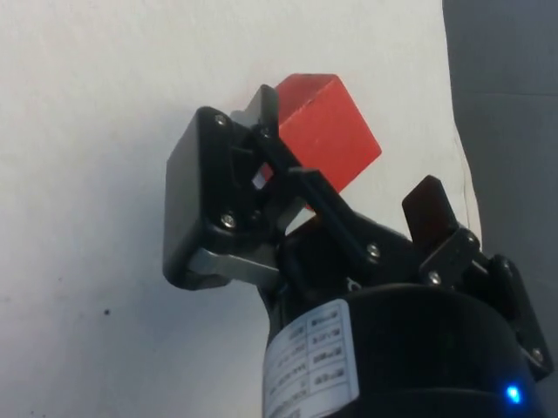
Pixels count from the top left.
camera depth of the cube located at <326, 131>: 259 millimetres
the spot at pixel <224, 268> depth (from camera): 147 millimetres
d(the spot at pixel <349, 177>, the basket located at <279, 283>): not visible
